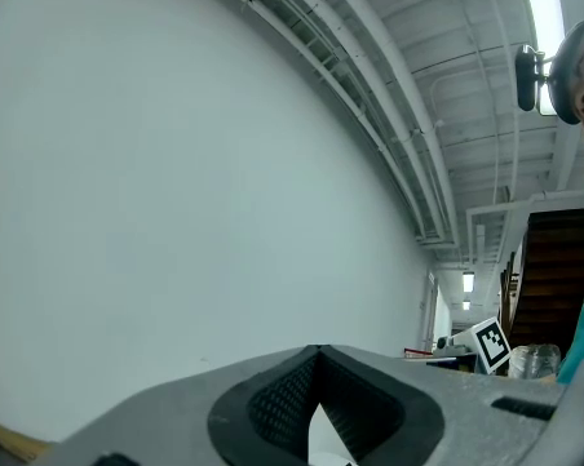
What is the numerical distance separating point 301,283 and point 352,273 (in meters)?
0.412

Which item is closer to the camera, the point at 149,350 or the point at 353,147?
the point at 149,350

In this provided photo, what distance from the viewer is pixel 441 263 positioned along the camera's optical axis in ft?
9.288

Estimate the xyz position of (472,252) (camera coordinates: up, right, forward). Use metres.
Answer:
(-0.224, 2.527, 2.079)

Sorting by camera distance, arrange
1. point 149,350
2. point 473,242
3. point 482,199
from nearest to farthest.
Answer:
point 149,350 → point 482,199 → point 473,242

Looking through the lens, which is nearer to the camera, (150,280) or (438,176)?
(150,280)

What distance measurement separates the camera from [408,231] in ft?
6.503

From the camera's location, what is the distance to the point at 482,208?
1.403 metres

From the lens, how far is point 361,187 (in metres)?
1.295

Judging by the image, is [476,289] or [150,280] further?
[476,289]

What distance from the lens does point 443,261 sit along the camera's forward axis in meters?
2.820

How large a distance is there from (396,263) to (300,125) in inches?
54.07

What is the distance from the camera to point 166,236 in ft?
1.710

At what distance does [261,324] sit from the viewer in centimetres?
67.3

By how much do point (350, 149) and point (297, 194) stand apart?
683 millimetres

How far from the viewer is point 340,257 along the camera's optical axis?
3.393 feet

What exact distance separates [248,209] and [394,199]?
157.3 centimetres

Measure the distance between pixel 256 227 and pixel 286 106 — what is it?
2.144ft

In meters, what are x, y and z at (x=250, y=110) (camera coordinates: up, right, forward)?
(0.520, -0.184, 0.765)

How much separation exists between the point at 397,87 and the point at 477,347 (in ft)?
5.426

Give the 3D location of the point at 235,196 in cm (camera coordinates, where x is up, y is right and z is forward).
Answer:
(12.9, -19.9, 68.4)

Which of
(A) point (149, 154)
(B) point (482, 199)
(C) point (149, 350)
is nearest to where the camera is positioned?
(C) point (149, 350)

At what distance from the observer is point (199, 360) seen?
1.673ft
